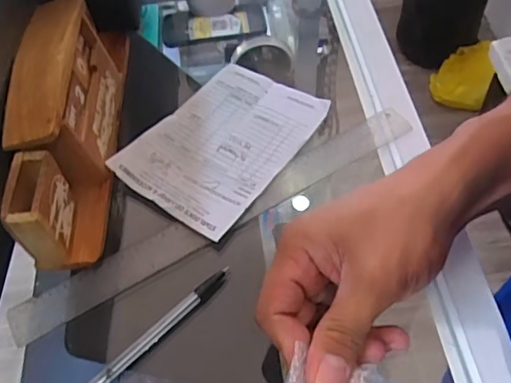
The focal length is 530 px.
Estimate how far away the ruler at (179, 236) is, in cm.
37.0
